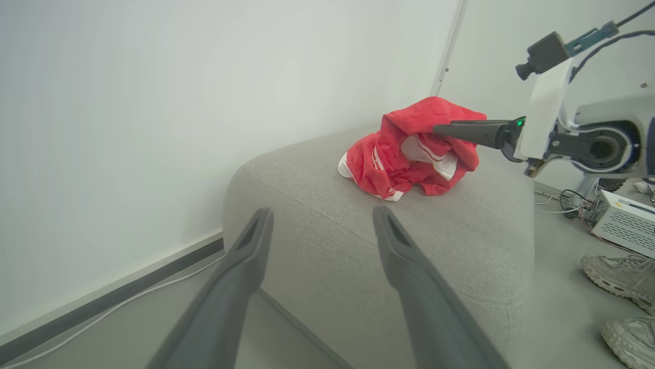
does point (492,57) sit closer to the lens than point (543,328) does
True or false?
false
How far is point (427,199) from where the picture was taken (meters)?
approx. 0.433 m
Depth reading at point (289,237) (meters)?
approx. 0.425 m
Give the depth of point (281,79) relative to the camera. (Unit: meters)
approx. 0.683 m
How much distance separates the camera from point (421,224) (meters)?
approx. 0.382 m
So how far is point (281,79) from point (289,237) (meters)?
approx. 0.471 m
Tell me how far into the scene point (584,16) sits, measured from the camera. (Unit: meters)
approx. 1.004 m
From point (492,57), how far is point (543,328) (meters)?
approx. 1.290 m
